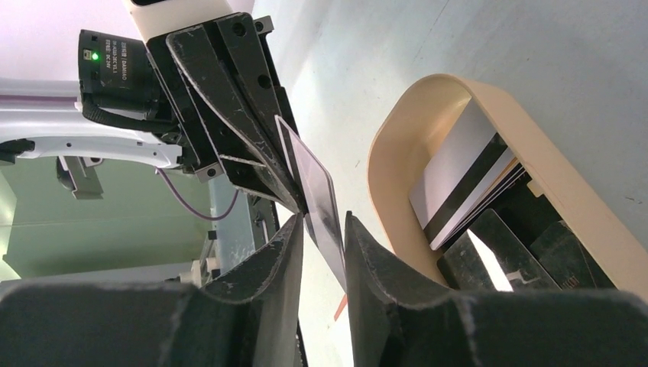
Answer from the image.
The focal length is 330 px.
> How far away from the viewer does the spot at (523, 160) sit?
135 mm
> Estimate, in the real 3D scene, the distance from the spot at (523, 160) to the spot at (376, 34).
207 mm
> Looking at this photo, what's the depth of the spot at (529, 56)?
176 mm
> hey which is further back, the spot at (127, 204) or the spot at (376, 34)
the spot at (127, 204)
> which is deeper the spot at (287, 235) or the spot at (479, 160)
the spot at (479, 160)
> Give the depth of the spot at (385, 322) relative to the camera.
53 mm
